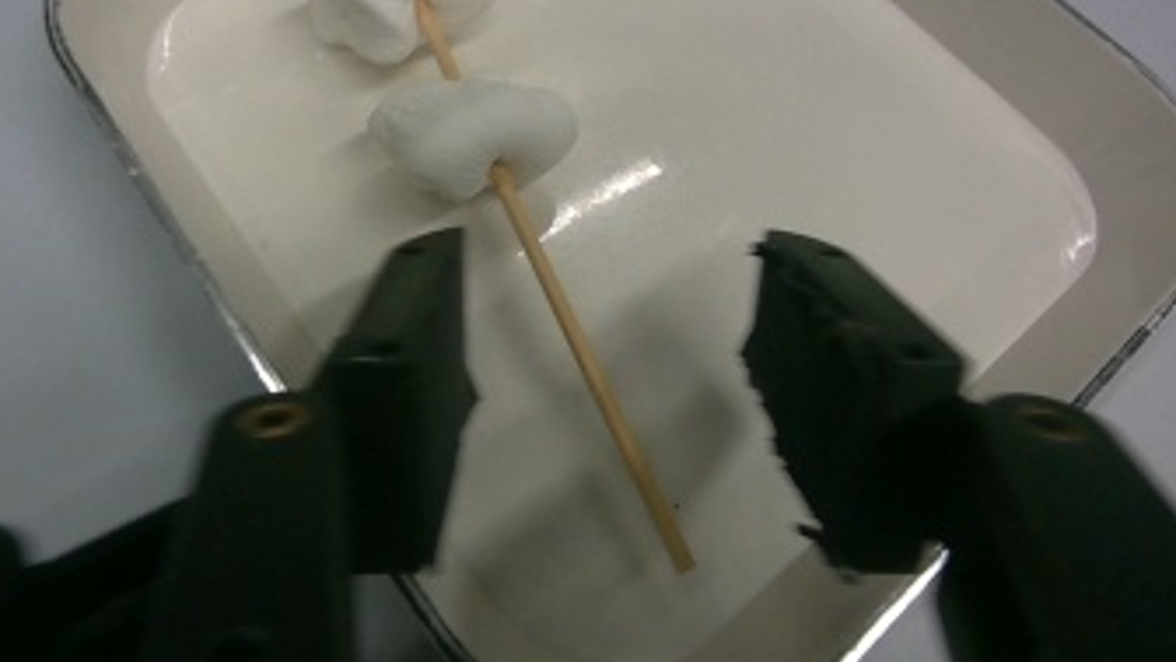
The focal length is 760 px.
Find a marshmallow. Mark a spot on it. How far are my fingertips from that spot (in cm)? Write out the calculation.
Where the fingertips would meet: pixel (607, 317), depth ≈ 11.4 cm
Marshmallow: pixel (453, 127), depth ≈ 10.8 cm
Forward = object depth - fingertip depth = 10.8 - 11.4 = -0.6 cm
Right of the fingertips ≈ -2.2 cm
Down from the fingertips ≈ -2.7 cm
Straight-line distance = sqrt(forward^2 + right^2 + down^2) = sqrt((-0.6)^2 + (-2.2)^2 + (-2.7)^2) = 3.5 cm
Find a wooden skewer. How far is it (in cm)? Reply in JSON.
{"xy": [502, 183], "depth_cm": 11.3}
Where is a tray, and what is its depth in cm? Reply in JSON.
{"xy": [834, 82], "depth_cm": 14.8}
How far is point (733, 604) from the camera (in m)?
0.102
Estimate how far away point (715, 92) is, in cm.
14.4
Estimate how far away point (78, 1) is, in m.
0.116
